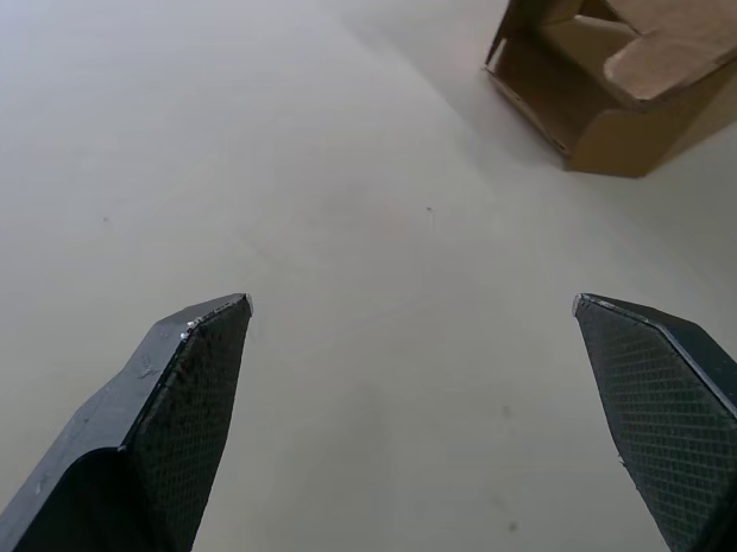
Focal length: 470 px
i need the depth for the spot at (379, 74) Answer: 21.8 centimeters
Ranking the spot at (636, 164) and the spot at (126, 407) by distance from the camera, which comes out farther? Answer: The spot at (636, 164)
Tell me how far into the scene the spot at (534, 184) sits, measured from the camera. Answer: 19.7 centimeters
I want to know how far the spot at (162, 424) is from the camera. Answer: 6.2 centimeters
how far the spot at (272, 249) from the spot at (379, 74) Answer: 11.1 centimeters
